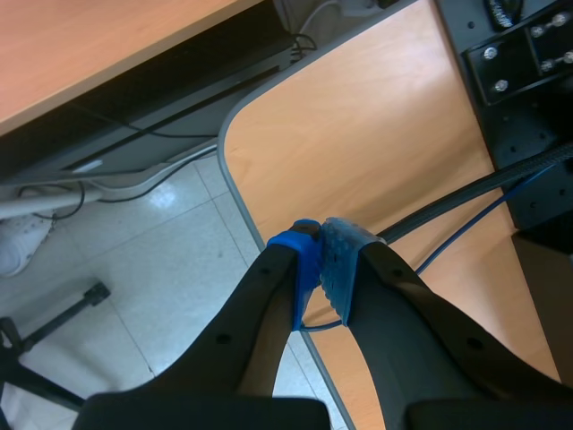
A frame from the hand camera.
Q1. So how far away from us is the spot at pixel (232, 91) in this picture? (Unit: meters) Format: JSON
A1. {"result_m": 0.588}

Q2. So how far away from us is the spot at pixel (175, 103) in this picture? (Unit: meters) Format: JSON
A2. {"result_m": 0.519}

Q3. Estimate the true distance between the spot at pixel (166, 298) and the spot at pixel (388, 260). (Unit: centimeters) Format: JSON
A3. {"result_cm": 117.9}

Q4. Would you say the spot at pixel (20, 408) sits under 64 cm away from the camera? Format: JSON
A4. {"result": false}

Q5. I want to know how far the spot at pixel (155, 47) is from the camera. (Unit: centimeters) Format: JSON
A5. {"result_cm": 33.9}

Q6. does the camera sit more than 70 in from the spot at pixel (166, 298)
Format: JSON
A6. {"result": false}

